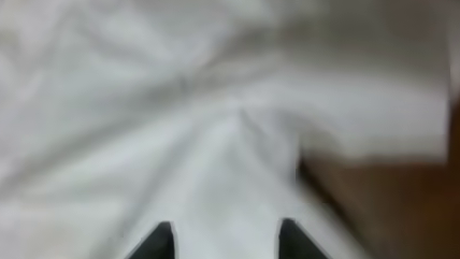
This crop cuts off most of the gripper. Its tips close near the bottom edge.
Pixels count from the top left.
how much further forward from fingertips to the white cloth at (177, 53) 14.8 centimetres
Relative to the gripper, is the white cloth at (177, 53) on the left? yes
